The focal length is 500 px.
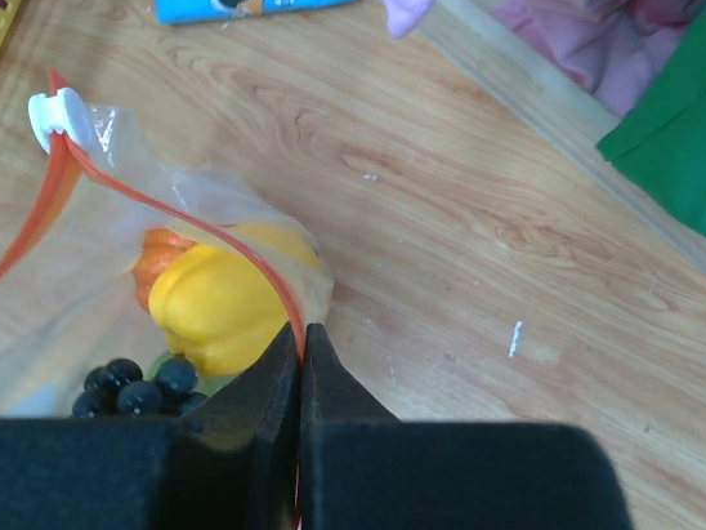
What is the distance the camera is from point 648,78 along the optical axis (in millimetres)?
334

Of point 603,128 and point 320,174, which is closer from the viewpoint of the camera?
point 603,128

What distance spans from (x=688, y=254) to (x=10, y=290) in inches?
19.57

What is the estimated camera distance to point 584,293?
0.361 metres

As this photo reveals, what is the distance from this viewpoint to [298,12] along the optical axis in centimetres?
38.2

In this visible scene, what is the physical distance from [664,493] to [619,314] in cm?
12.5

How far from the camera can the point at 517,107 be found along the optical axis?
361 millimetres

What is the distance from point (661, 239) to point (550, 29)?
16.9 cm

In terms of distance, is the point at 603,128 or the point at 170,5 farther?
the point at 170,5

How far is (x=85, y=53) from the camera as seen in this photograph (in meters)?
0.386

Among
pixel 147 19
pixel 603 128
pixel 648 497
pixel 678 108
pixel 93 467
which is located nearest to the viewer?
pixel 93 467

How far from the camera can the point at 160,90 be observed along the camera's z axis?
1.253 ft

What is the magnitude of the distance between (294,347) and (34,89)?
393mm

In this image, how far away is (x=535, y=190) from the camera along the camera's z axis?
0.367 m

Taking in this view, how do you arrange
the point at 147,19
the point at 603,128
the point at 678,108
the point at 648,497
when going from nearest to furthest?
the point at 678,108 → the point at 603,128 → the point at 648,497 → the point at 147,19

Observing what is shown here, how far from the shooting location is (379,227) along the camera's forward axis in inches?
14.52

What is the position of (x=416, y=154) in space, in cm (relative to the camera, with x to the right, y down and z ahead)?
(4.6, -8.1, 37.2)

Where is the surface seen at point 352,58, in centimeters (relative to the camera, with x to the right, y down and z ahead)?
(-0.1, -15.5, 37.8)

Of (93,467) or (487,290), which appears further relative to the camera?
(487,290)

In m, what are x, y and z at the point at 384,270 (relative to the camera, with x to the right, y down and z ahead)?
(0.022, 0.004, 0.367)

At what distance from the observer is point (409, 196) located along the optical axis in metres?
0.370

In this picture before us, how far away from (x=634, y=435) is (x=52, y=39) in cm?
53.0

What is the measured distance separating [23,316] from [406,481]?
42.2 centimetres
